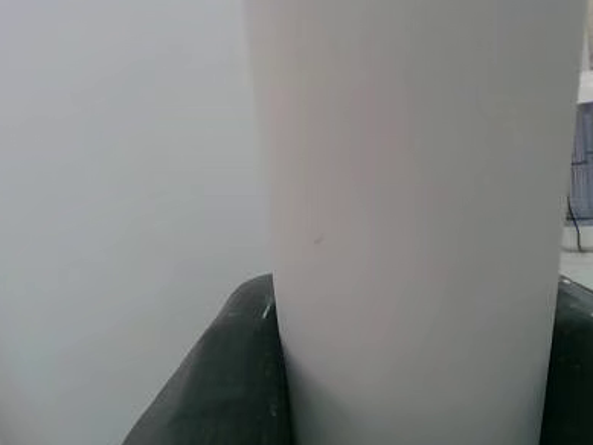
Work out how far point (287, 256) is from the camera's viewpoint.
~2.7 inches.
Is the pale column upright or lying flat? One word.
Upright
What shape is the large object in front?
It is a tall column with nearly straight sides, slightly narrower toward the bottom.
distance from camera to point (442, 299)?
~2.4 inches.
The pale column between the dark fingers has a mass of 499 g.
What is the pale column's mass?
499 g
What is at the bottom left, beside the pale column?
It is a dark, sloping gripper finger.
